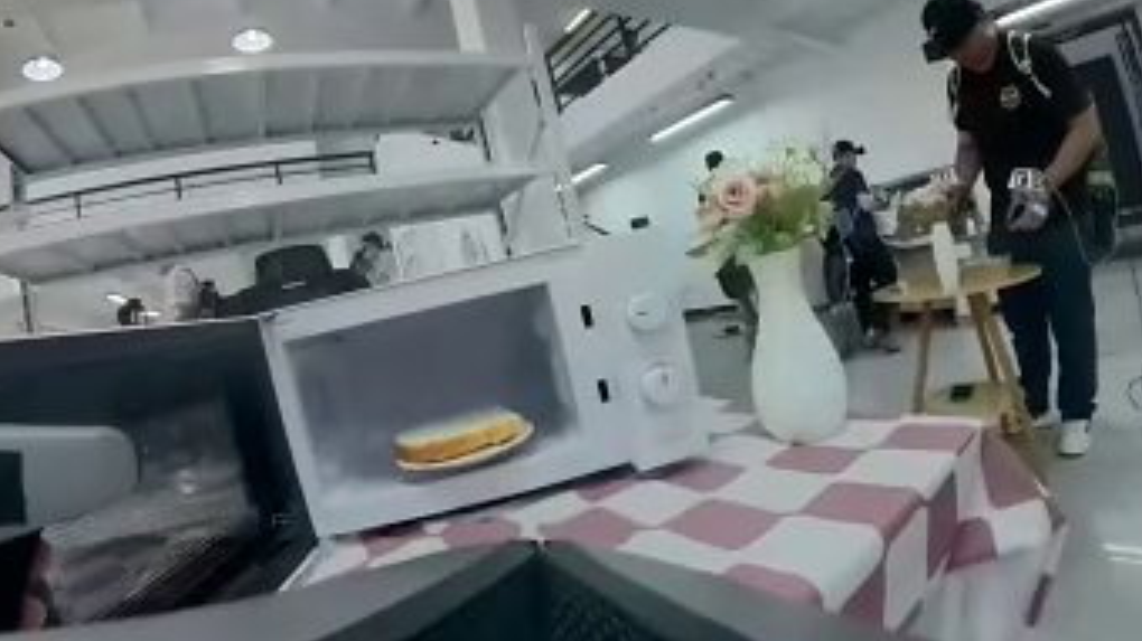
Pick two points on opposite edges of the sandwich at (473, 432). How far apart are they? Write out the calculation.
True size ≈ 13.0 cm
Edge pixels: (399, 455), (518, 419)
Size in pixels = sqrt((518 - 399)^2 + (455 - 419)^2) = 124 px
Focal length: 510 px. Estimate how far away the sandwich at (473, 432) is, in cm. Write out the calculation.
Depth = focal length * true size / size in pixels = 510 * 13.0 / 124 = 53.5 cm
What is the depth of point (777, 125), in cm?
416.2
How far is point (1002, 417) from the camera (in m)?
1.414
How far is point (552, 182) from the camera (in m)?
2.176
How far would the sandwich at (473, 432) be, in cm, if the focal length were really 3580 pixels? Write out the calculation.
Depth = focal length * true size / size in pixels = 3580 * 13.0 / 124 = 375.3 cm
